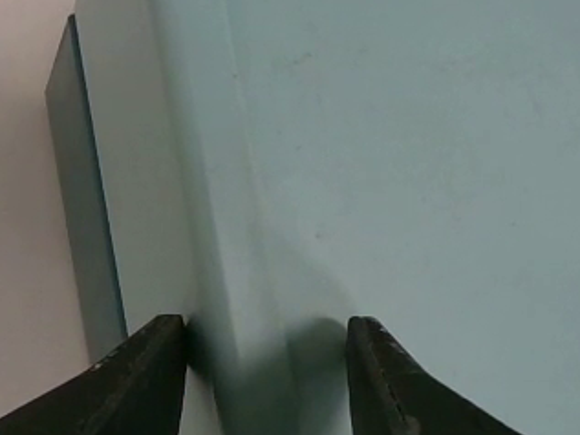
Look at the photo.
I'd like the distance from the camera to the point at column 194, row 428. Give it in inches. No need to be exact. 6 in
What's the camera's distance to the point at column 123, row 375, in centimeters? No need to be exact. 10 cm
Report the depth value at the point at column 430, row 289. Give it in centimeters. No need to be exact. 16 cm
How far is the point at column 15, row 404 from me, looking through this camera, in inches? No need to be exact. 11 in
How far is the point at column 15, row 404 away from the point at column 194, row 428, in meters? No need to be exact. 0.15 m
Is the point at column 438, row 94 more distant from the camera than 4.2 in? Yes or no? Yes
